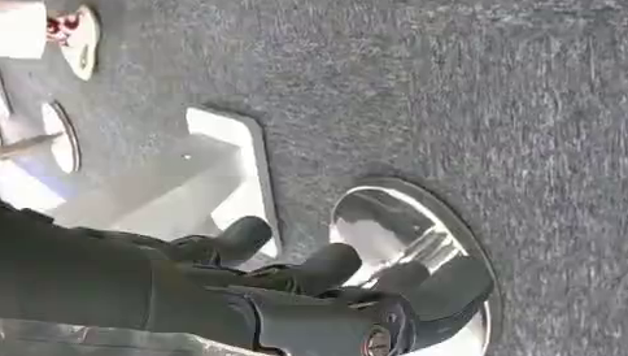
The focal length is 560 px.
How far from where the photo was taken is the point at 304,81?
0.83 m

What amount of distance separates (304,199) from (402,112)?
0.933ft

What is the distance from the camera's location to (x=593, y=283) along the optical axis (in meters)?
0.61

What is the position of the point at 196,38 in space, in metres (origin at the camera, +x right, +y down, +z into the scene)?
(-0.215, -0.256, 1.013)

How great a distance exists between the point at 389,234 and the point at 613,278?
29.9 cm

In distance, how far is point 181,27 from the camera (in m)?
1.04

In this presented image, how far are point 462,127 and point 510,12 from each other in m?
0.15

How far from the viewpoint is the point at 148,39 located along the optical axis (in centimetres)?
114.4

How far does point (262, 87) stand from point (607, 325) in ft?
1.94

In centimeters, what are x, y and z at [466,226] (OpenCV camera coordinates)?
(19.2, 6.1, 71.4)

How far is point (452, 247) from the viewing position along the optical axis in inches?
28.87

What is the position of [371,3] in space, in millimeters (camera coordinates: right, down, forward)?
(72, -219, 690)

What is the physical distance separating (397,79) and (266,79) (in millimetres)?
270

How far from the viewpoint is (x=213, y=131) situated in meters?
1.08

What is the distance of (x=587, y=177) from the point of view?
57.0 centimetres

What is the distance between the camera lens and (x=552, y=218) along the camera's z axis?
61.8 cm

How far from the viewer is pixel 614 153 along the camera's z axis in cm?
54.1

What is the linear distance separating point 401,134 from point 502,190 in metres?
0.15
